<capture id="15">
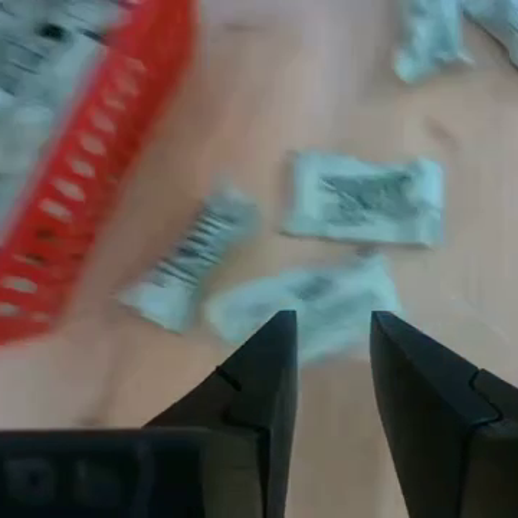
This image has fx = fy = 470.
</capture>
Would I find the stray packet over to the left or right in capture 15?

right

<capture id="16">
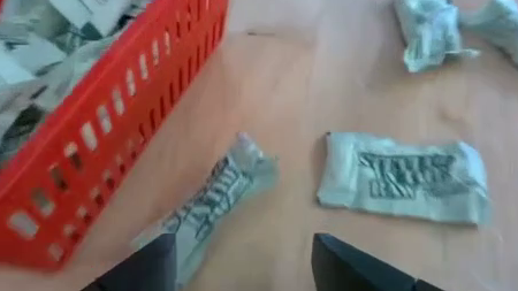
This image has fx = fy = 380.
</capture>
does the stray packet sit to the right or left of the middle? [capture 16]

right

